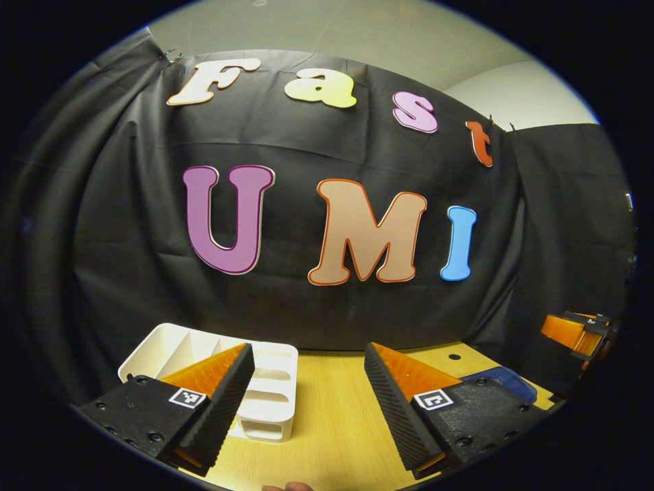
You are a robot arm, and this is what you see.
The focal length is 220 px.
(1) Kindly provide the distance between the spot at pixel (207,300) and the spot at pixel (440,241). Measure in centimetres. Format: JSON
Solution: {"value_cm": 72.0}
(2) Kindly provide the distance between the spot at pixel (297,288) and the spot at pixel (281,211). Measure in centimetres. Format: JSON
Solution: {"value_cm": 23.2}
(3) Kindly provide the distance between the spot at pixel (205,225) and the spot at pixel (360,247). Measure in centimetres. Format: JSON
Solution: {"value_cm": 40.6}
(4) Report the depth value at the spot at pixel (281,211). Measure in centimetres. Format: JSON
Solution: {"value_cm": 50.5}
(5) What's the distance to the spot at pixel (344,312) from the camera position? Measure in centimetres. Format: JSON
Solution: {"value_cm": 60.4}
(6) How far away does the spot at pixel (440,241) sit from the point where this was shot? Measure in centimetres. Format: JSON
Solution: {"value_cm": 60.9}
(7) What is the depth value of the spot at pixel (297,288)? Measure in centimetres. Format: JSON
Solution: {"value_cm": 56.3}
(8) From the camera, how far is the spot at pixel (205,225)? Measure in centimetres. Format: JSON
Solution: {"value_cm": 49.3}
